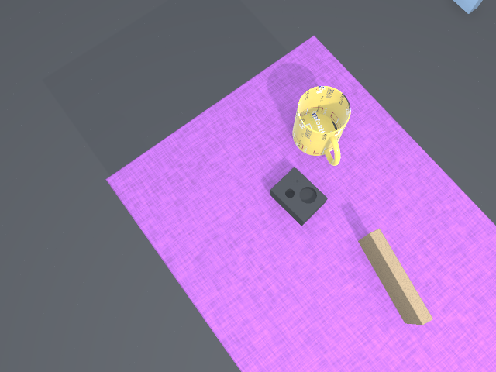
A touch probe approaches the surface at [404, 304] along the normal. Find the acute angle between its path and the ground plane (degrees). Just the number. 0
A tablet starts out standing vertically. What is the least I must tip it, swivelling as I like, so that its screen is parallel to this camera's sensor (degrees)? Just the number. 74
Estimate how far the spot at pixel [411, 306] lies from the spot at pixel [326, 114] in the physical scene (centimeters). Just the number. 36.9
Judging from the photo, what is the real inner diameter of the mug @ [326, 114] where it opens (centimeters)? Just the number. 8.4
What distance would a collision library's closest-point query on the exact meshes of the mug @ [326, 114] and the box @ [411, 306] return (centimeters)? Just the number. 12.8
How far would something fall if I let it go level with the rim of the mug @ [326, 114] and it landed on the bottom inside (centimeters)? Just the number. 9.9
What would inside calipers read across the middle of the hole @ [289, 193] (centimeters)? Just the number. 1.6
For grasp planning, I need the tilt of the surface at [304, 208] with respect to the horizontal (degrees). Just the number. 0
